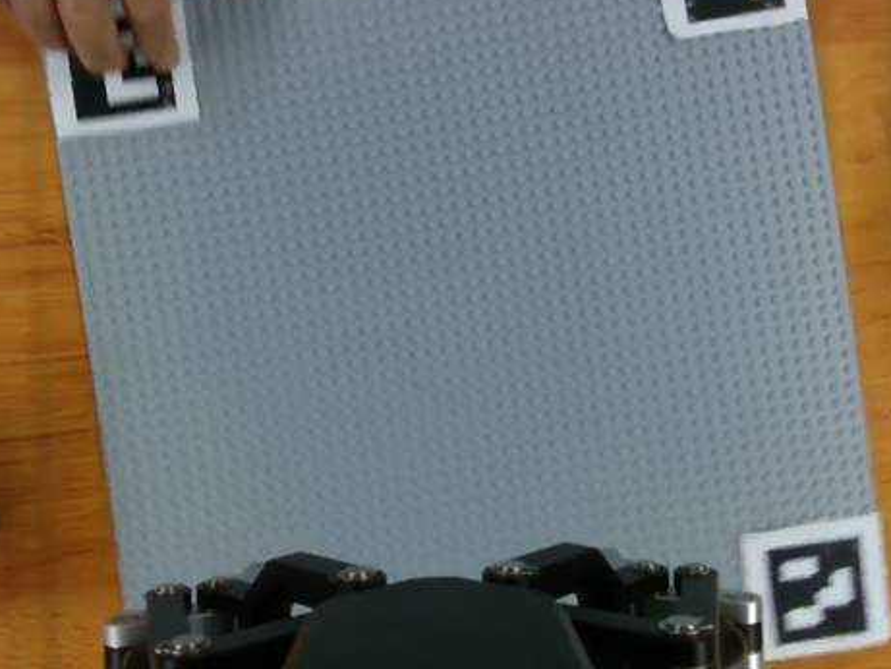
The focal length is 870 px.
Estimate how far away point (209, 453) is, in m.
0.45
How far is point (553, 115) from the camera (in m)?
0.44
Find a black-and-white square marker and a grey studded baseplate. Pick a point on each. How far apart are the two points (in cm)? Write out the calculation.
Black-and-white square marker: pixel (812, 565), depth ≈ 44.9 cm
Grey studded baseplate: pixel (464, 292), depth ≈ 44.4 cm
Difference in the image plane ≈ 22.6 cm
Depth difference = 44.9 - 44.4 = 0.5 cm
Total distance = √(difference in the image plane² + depth difference²) = √(22.6² + 0.5²) = 22.6 cm
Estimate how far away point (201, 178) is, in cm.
44.2
